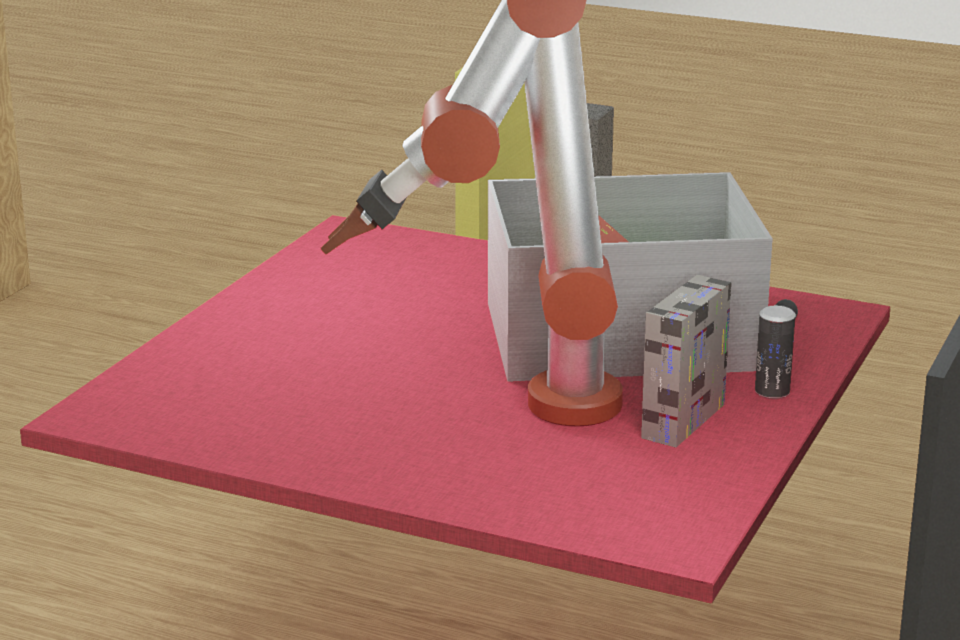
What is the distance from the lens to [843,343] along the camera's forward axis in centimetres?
309.4

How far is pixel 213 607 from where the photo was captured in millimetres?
3669

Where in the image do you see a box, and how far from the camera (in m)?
(685, 360), 2.725 m

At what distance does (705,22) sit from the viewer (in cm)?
753.0

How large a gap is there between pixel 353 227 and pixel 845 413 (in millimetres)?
2016

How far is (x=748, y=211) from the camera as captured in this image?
3.039 m

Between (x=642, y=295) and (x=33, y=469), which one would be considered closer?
(x=642, y=295)

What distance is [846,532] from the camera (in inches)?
154.58

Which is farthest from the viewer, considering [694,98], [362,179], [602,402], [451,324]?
[694,98]

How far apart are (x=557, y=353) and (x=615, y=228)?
0.443 metres

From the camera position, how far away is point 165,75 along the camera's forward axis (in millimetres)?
6877

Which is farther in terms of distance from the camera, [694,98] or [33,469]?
[694,98]

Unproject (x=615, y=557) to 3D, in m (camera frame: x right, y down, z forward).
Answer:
(0.174, 0.305, 2.487)

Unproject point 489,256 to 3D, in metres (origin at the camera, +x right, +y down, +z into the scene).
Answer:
(0.016, -0.104, 3.182)

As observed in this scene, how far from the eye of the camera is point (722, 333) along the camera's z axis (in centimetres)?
282.3

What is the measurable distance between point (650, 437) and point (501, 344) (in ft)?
1.169

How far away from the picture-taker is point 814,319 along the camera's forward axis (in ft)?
10.436

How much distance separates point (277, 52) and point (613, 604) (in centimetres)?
392.0
